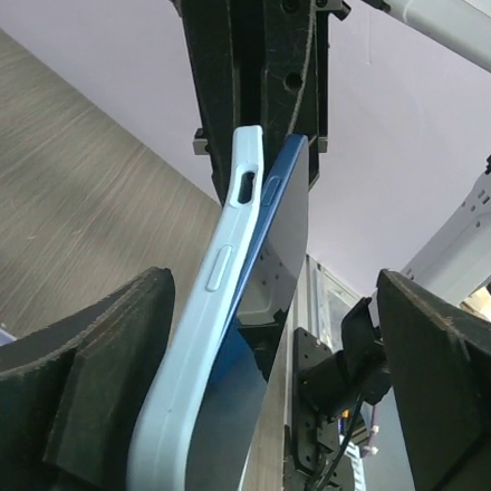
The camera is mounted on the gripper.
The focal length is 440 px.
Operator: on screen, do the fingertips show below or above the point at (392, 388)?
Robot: above
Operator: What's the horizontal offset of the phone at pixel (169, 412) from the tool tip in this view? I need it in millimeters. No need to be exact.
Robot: left 21
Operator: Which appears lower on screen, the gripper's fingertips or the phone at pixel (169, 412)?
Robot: the phone at pixel (169, 412)
